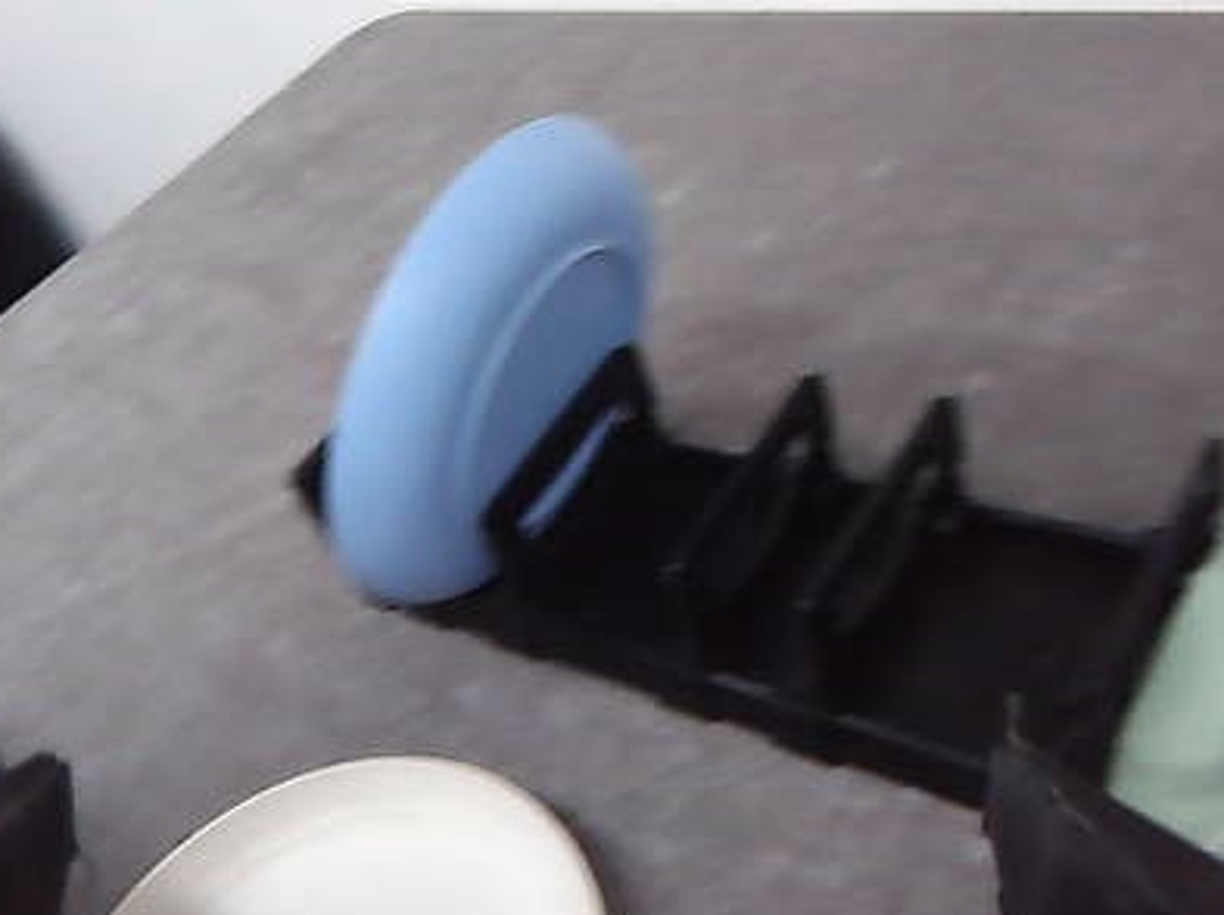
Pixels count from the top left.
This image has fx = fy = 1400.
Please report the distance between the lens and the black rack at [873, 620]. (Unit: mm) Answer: The camera is 499 mm from the black rack at [873, 620].
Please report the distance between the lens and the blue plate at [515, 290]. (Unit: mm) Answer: The camera is 475 mm from the blue plate at [515, 290].
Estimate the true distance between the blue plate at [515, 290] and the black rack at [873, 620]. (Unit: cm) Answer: 17.2 cm
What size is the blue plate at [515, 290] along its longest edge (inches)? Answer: close to 7.2 in
